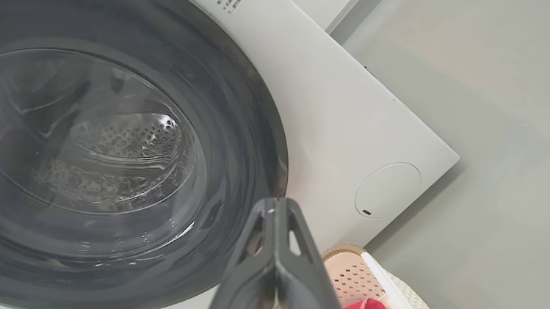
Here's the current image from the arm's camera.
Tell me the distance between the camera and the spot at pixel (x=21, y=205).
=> about 48.9 cm
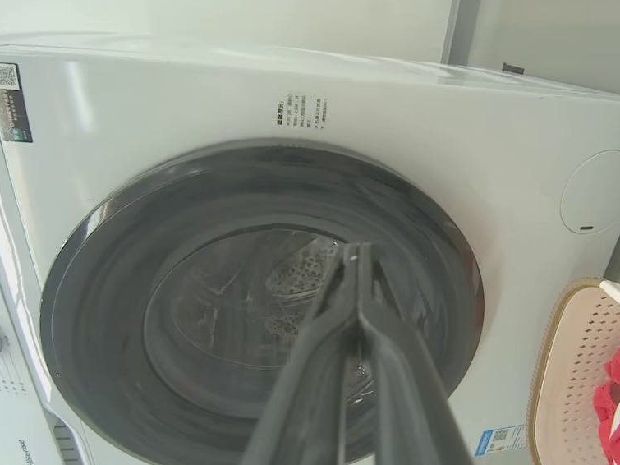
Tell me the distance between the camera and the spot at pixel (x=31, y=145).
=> about 42.3 cm
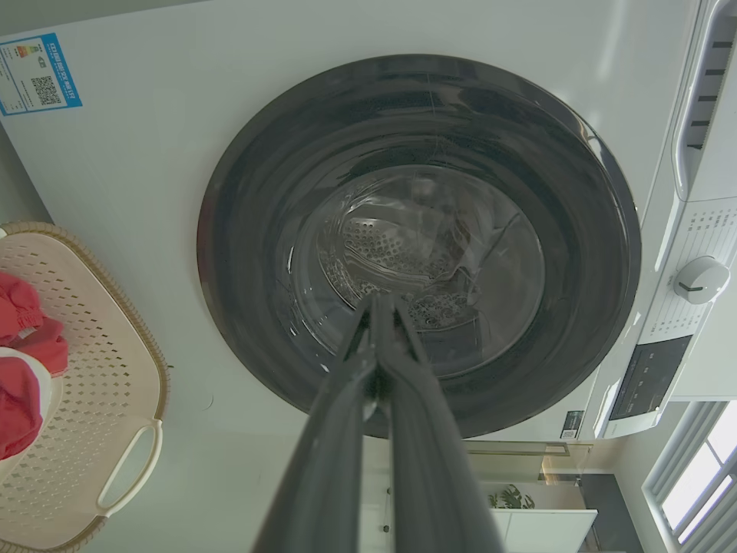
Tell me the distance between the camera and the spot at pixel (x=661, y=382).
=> about 52.5 cm
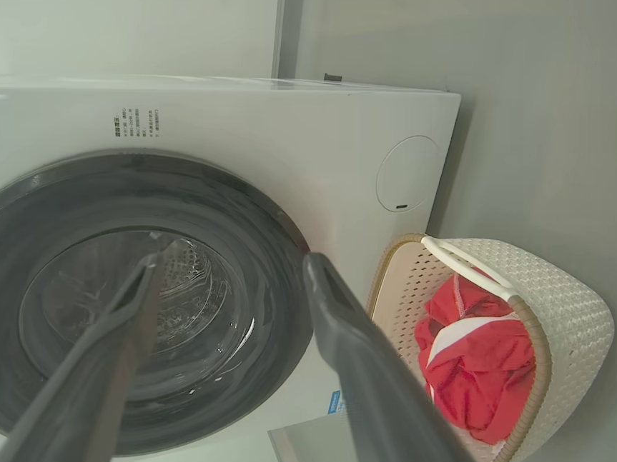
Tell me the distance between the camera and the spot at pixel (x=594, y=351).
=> about 36.8 cm
